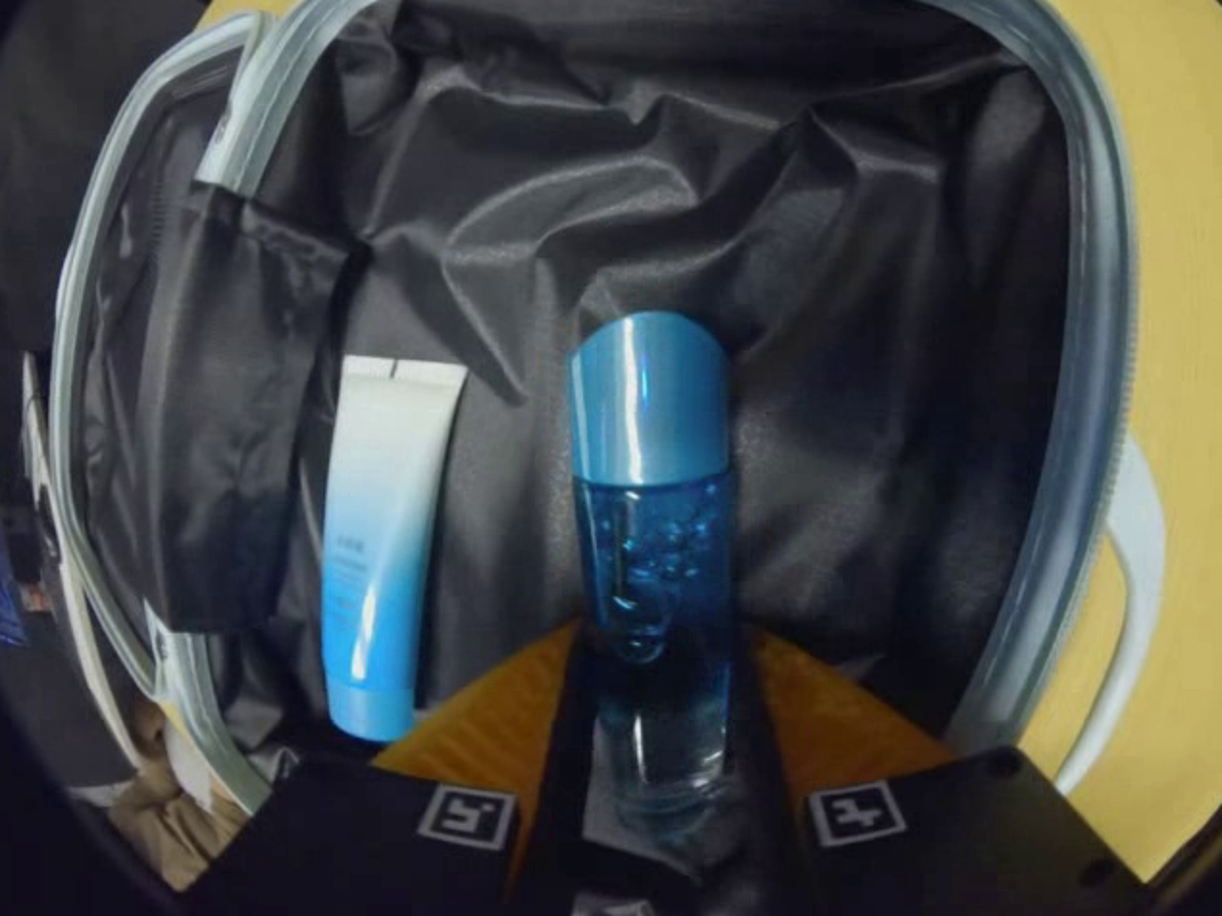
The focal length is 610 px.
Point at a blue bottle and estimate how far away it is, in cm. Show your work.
Pixel: (653, 483)
Edge pixels: (586, 578), (728, 571)
Size in the image = sqrt((728 - 586)^2 + (578 - 571)^2) = 142 px
True size: about 3.3 cm
Depth = focal length * true size / size in the image = 610 * 3.3 / 142 = 14.2 cm
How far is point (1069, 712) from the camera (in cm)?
15.0
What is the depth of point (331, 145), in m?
0.179
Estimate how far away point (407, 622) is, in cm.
16.6
